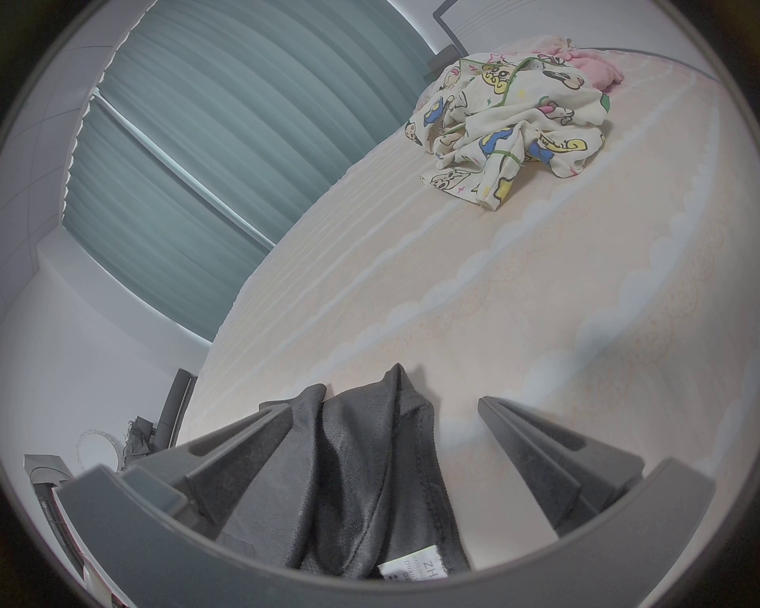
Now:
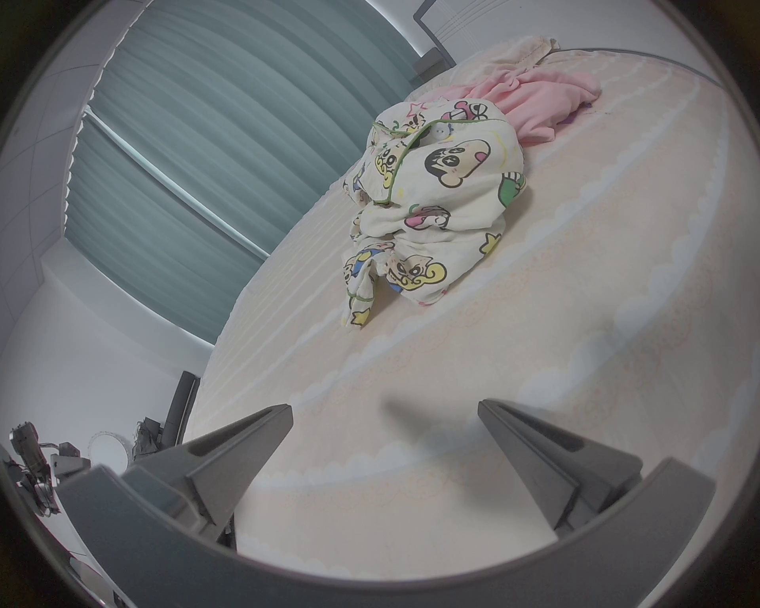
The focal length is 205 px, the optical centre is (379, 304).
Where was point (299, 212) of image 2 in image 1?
[309, 198]
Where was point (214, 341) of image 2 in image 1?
[213, 335]
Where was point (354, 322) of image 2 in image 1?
[496, 194]
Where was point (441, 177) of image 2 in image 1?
[563, 81]
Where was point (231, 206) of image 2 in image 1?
[237, 192]
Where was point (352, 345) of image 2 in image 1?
[495, 222]
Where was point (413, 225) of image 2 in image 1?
[545, 111]
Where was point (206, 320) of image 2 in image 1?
[204, 314]
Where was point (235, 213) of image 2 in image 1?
[241, 200]
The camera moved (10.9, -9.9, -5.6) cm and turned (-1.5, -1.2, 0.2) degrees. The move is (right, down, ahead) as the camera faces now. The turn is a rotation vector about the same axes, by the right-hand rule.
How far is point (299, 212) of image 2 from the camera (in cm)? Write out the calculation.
Same point in image 1: (309, 198)
Lens distortion: too large to triangulate
Depth: about 137.1 cm
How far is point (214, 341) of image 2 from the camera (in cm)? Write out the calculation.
Same point in image 1: (213, 335)
Lens distortion: too large to triangulate
Depth: about 206.8 cm
